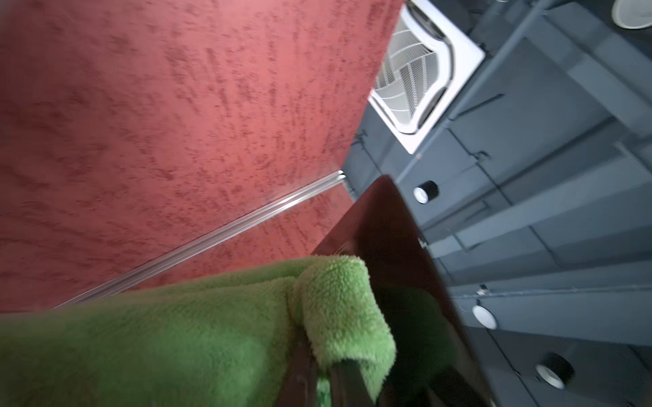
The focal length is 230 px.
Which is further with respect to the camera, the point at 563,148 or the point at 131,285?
the point at 563,148

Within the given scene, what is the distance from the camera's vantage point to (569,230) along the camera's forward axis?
77.60 inches

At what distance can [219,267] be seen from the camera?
0.739 metres

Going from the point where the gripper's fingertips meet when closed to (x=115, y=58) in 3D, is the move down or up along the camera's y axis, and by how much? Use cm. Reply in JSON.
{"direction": "up", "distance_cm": 19.9}

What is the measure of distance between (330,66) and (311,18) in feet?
0.321

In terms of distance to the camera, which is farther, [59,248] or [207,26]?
[59,248]

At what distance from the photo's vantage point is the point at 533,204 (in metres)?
1.659

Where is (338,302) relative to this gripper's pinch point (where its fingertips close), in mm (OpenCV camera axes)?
(4, -20, -22)

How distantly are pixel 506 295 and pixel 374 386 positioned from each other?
2892mm

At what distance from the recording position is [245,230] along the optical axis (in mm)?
790

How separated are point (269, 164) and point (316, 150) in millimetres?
143

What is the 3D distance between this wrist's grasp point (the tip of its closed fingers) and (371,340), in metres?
0.031

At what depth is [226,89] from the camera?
349 millimetres

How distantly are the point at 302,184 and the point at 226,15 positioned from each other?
0.560 m

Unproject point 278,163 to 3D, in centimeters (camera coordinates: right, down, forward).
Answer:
(-11.8, -9.5, 60.6)

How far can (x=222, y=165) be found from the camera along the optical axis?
1.616ft

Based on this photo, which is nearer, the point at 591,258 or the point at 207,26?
the point at 207,26

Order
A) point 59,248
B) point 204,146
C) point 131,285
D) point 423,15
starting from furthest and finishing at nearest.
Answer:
point 423,15
point 131,285
point 59,248
point 204,146

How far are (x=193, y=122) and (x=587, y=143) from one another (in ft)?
8.348

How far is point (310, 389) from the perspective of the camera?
6.1 cm

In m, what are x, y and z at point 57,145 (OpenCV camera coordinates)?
(-0.345, -0.069, 0.296)

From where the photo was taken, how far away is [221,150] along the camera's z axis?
0.454 meters

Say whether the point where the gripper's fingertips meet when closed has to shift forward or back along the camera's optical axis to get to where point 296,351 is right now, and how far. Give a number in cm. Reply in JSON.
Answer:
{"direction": "back", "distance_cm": 1.9}

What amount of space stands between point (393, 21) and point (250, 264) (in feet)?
2.322

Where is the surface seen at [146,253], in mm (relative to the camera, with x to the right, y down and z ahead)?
(-497, 136, 642)

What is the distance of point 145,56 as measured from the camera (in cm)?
26.3

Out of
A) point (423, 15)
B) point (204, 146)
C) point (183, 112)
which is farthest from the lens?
point (423, 15)
